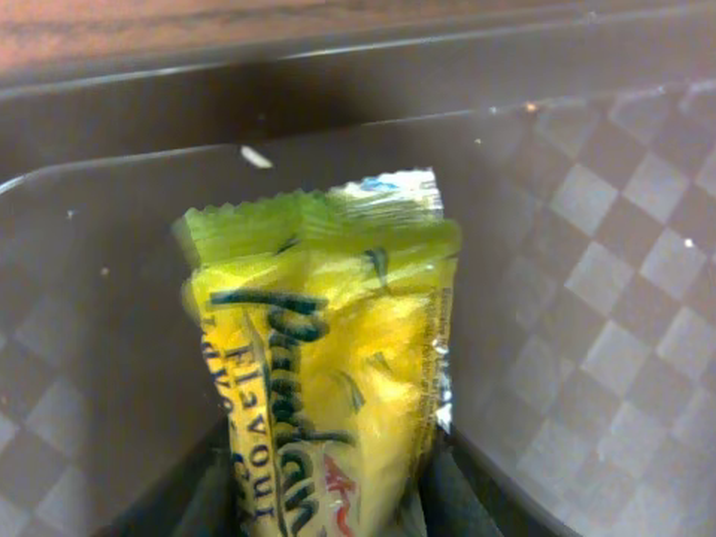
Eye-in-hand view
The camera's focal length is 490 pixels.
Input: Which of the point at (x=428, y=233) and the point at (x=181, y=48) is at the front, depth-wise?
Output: point at (x=428, y=233)
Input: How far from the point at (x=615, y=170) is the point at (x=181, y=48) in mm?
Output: 100
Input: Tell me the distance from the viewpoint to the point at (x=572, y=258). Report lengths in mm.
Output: 111
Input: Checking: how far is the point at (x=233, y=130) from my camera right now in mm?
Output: 101
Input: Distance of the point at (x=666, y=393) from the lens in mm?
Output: 111
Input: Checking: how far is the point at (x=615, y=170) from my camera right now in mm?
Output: 113
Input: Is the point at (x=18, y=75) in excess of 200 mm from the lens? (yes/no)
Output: No.
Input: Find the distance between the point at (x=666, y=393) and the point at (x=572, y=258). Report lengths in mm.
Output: 37
